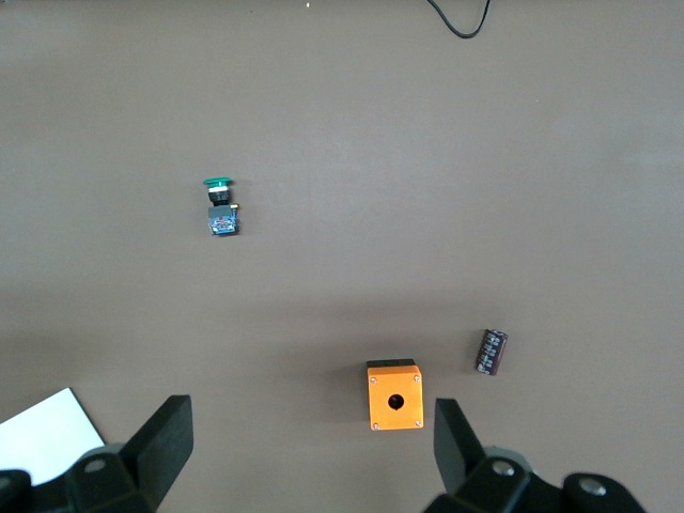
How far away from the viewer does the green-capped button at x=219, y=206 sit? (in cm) 57.6 cm
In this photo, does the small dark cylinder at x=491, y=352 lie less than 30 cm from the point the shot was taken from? no
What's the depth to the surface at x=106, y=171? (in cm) 60.0 cm
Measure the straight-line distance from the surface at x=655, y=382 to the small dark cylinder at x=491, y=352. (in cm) 26.5 cm
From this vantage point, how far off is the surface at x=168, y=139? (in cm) 59.6 cm
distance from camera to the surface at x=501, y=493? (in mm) 96 mm
